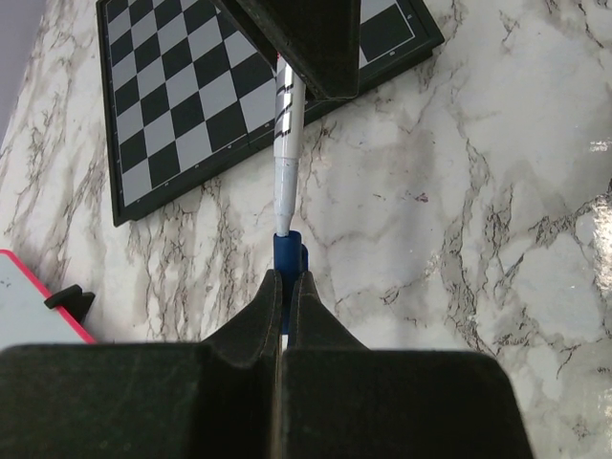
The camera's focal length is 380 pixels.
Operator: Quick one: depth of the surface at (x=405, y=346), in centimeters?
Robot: approx. 23.3cm
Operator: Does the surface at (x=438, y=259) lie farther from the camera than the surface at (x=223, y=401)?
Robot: yes
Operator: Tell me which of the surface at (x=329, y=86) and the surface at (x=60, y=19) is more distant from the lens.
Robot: the surface at (x=60, y=19)
